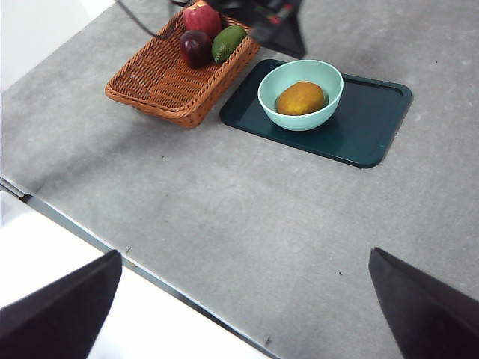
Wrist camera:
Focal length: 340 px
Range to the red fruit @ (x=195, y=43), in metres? Roughly 0.594m.
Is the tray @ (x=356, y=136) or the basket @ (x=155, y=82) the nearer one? The tray is closest.
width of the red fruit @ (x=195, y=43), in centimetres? Just about 5.5cm.
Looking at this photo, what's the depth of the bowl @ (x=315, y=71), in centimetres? The depth is 50.8cm.
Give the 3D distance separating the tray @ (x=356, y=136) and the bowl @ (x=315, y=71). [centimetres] Looks like 11.7cm.
